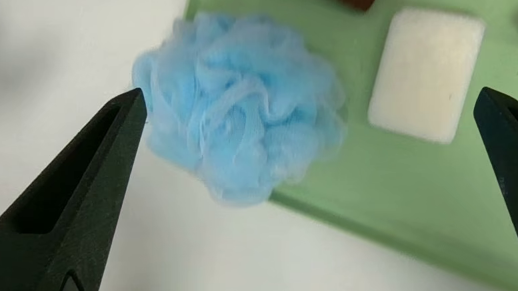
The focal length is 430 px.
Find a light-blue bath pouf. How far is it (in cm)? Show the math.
Location: (243, 93)
Edges: (172, 33), (304, 174)
Size in the image = √((304 - 172)² + (174 - 33)²) = 193 px
True size ≈ 12.5 cm
Depth = focal length · true size / size in the image = 430 · 12.5 / 193 = 27.8 cm
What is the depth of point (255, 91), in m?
0.26
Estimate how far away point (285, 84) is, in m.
0.27
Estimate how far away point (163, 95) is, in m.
0.27
